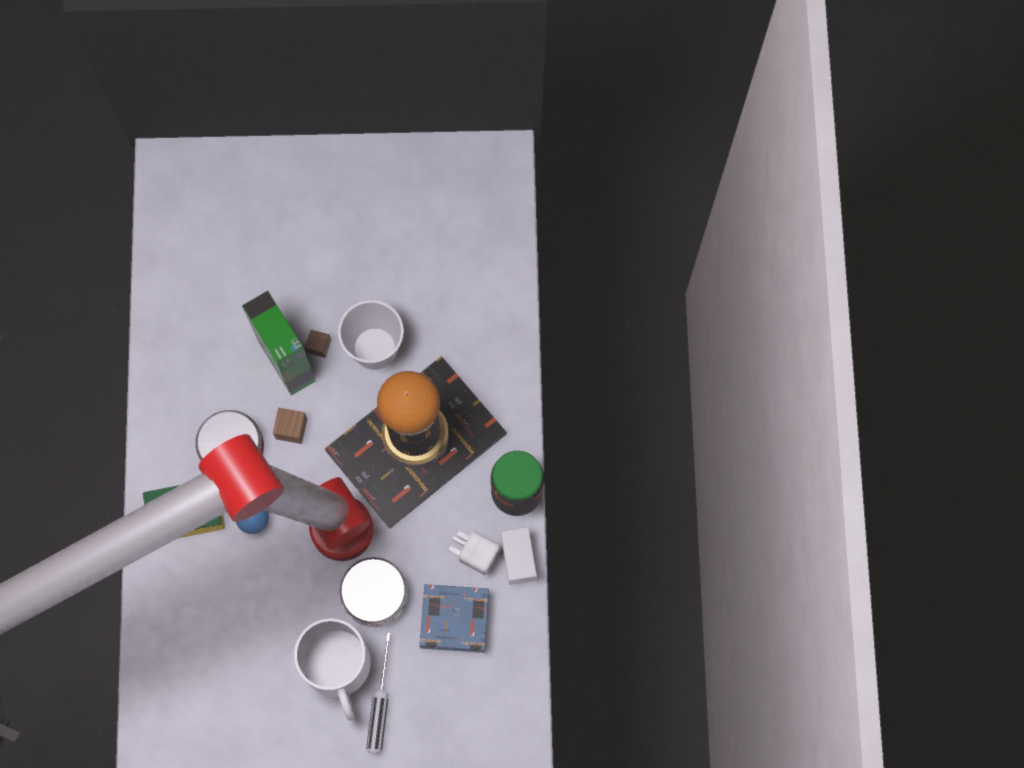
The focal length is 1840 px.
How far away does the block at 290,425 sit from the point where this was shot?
2.36 m
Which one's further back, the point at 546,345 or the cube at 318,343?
the point at 546,345
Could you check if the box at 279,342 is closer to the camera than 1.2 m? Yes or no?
no
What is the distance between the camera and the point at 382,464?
2.37 m
